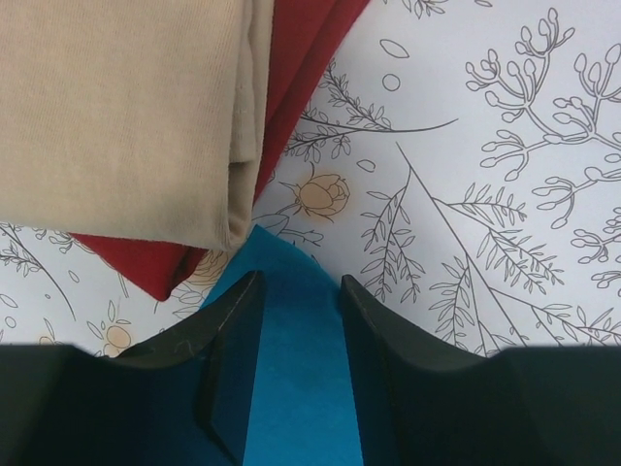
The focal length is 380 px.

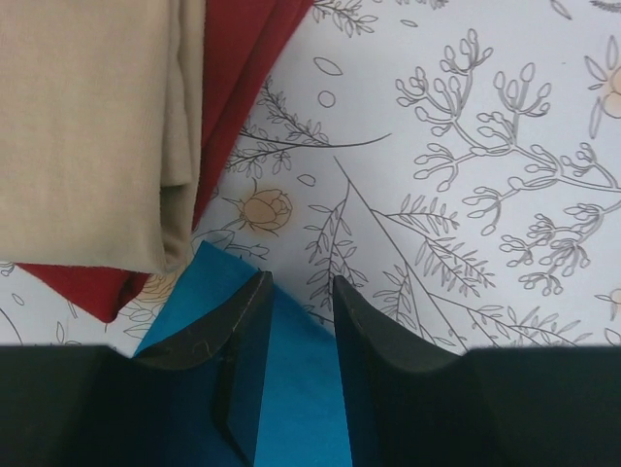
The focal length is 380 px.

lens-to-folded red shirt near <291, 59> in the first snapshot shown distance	0.123 meters
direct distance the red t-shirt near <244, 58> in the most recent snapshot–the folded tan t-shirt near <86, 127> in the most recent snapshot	0.053 meters
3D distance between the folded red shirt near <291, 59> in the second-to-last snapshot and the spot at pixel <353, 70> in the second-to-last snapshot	0.026 meters
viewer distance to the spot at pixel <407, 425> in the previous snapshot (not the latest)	0.057 meters
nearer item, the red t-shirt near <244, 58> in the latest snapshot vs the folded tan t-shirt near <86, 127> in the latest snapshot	The folded tan t-shirt
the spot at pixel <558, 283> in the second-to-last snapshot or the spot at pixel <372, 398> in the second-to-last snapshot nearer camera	The spot at pixel <372, 398> in the second-to-last snapshot
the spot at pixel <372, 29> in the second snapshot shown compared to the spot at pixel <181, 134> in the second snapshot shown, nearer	The spot at pixel <181, 134> in the second snapshot shown
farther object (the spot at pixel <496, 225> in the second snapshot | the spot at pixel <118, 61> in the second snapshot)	The spot at pixel <496, 225> in the second snapshot
